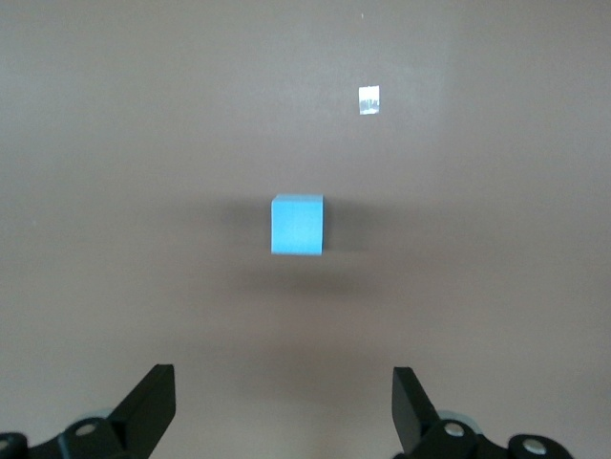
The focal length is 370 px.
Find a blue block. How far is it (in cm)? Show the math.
Location: (296, 212)
Opposite edges: (271, 224), (322, 224)
Apparent size = 322 - 271 = 51 px
Physical size ~ 5.8 cm
Depth = focal length * physical size / apparent size = 370 * 5.8 / 51 = 42.1 cm
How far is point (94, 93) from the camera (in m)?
0.46
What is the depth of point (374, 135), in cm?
45.3
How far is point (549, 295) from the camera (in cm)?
49.0
